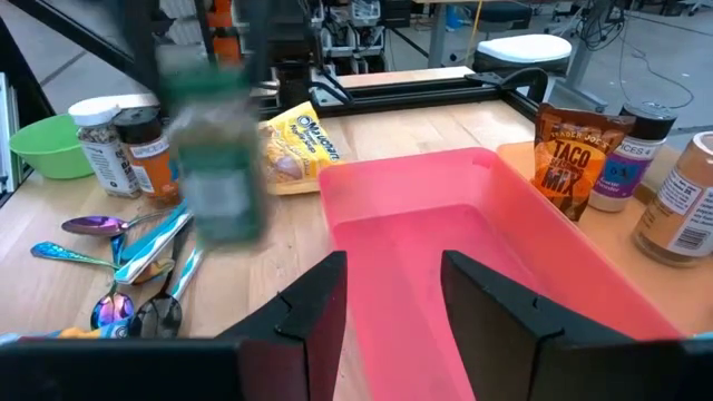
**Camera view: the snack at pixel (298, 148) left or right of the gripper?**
The answer is left.

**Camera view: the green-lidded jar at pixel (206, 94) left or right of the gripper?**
The answer is left.

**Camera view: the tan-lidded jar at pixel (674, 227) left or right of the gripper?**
The answer is right.

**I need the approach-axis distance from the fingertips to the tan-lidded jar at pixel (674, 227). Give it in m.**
I'd say 0.192 m.

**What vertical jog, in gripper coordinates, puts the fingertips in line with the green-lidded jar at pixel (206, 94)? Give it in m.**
It's 0.044 m up in the gripper's frame.

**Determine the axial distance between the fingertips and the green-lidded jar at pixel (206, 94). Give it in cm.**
It's 8.5 cm.

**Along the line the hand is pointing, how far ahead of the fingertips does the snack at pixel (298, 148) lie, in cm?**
Something like 31.4 cm.

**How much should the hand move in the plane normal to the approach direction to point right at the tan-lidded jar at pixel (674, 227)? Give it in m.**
Go 0.267 m right and 0.076 m down.

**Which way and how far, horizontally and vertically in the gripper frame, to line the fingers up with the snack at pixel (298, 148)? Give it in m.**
Move 0.080 m left and 0.032 m down.

